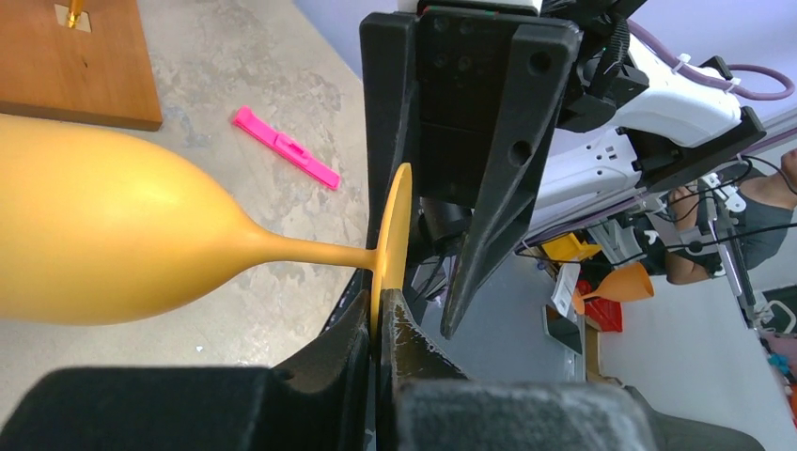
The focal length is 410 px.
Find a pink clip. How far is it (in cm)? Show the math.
Position in the image: (256, 127)
Edges: (237, 112), (340, 182)
Size in the image = √((340 − 237)² + (182 − 112)²) = 125 px
Physical size ≈ 15.9 cm
Depth = focal length × physical size / size in the image = 410 × 15.9 / 125 = 52.2 cm
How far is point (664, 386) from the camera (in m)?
2.284
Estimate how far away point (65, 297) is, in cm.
12.4
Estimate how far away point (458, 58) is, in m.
0.166
